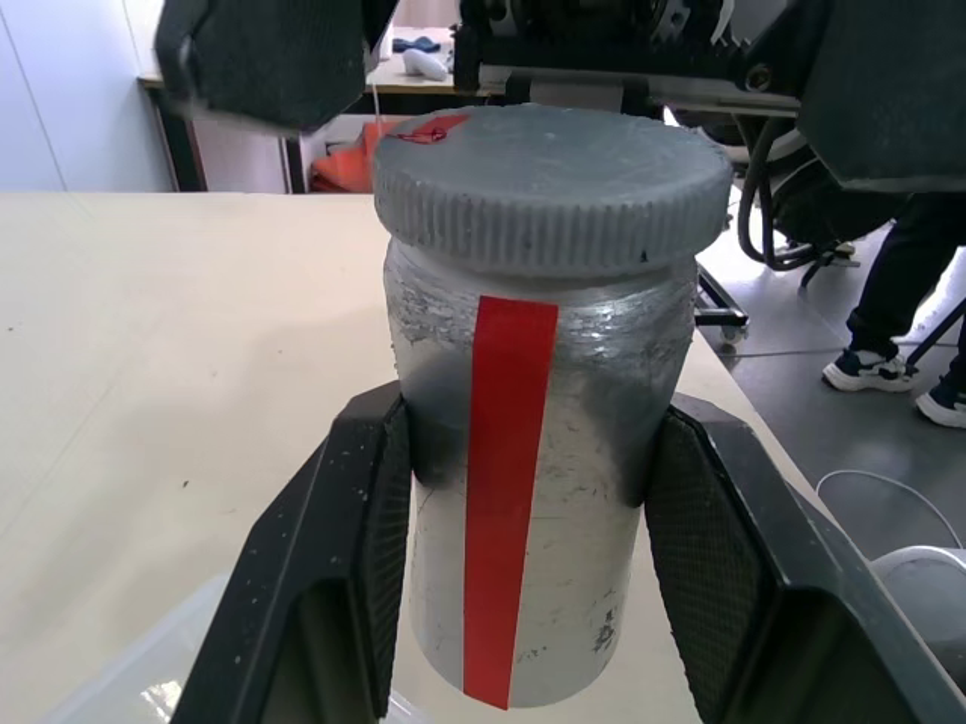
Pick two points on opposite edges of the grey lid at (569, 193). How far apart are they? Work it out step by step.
Physical size ~ 4.1 cm
Edge pixels: (375, 177), (727, 206)
Apparent size = sqrt((727 - 375)**2 + (206 - 177)**2) = 353 px
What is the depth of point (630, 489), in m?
0.086
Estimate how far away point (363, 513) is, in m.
0.064
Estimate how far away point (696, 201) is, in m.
0.066
